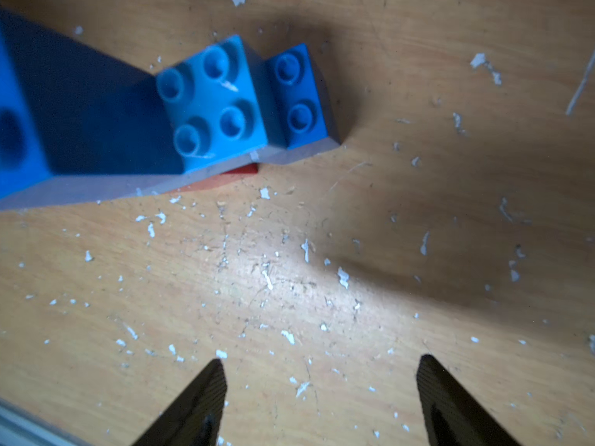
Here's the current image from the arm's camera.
Between the point at (101,357) and the point at (155,19), the one closer to the camera is the point at (155,19).
In the real scene, the point at (156,138) and the point at (551,56) are separated by 15.5 cm, point to point.
The point at (258,316) lies at roughly 16.0 cm from the camera.
